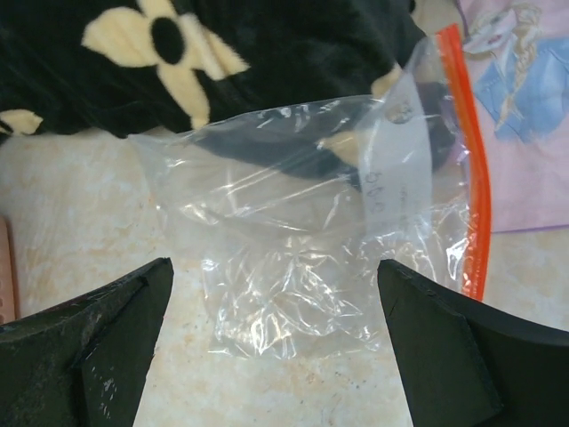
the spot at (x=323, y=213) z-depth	0.349 m.
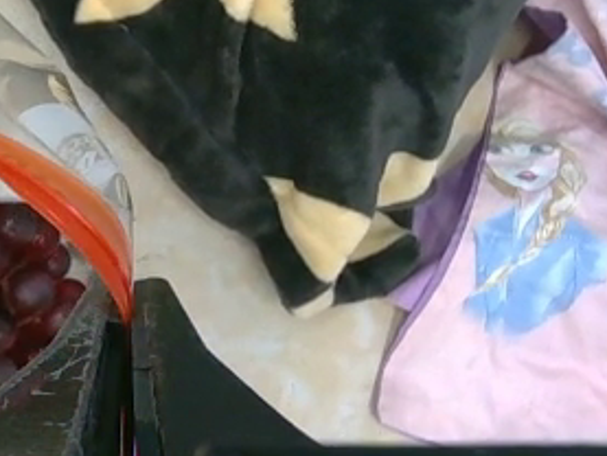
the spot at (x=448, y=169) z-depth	0.535 m.
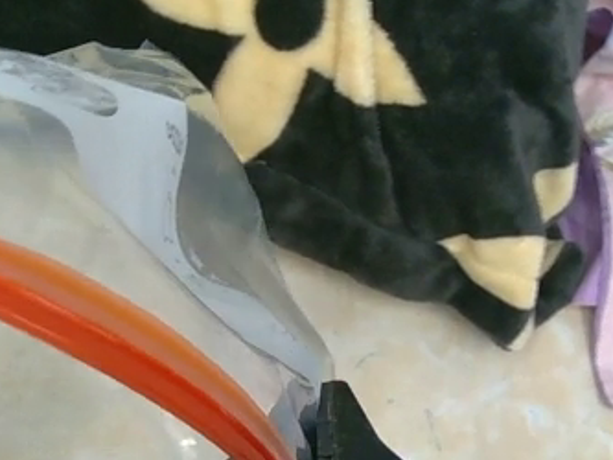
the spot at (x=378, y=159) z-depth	0.338 m.
